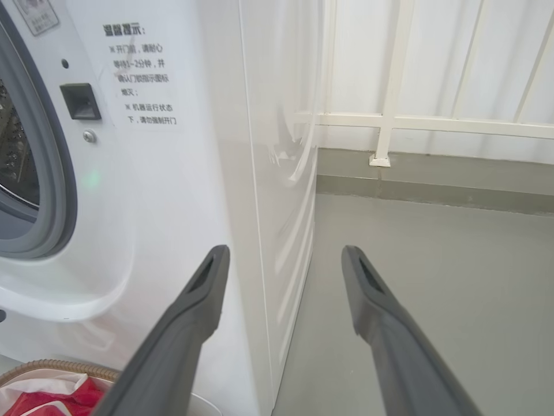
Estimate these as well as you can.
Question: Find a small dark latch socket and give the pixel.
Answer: (80,100)

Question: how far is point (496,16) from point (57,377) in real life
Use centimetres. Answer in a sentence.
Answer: It's about 132.7 cm.

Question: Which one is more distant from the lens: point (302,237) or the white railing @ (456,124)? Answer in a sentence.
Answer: The white railing @ (456,124) is farther.

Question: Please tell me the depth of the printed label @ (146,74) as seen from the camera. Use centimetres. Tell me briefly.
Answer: Close to 14.4 cm.

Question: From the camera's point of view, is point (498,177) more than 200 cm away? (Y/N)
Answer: N

